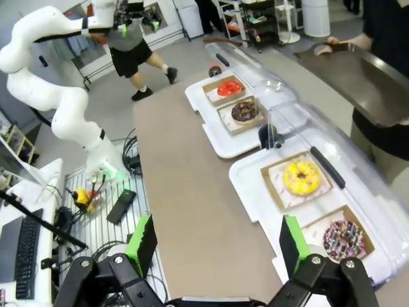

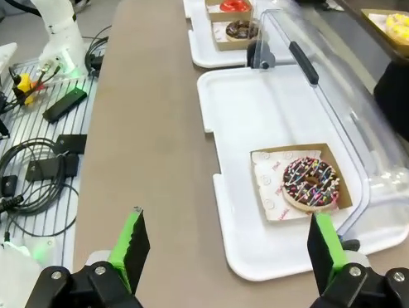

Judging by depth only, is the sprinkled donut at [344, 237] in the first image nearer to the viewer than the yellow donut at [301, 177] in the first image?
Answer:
yes
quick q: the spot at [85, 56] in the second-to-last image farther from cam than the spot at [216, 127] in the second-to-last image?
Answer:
yes
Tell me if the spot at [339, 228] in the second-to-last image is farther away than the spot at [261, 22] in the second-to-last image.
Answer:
no
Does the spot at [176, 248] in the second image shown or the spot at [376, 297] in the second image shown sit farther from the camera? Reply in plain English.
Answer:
Measured from the camera, the farther of the spot at [176, 248] in the second image shown and the spot at [376, 297] in the second image shown is the spot at [176, 248] in the second image shown.
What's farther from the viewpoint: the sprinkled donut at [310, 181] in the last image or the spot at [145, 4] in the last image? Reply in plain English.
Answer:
Between the sprinkled donut at [310, 181] in the last image and the spot at [145, 4] in the last image, the more distant from the lens is the spot at [145, 4] in the last image.
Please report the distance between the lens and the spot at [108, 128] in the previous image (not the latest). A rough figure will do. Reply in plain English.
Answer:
The estimated depth of the spot at [108, 128] in the previous image (not the latest) from the camera is 8ft.
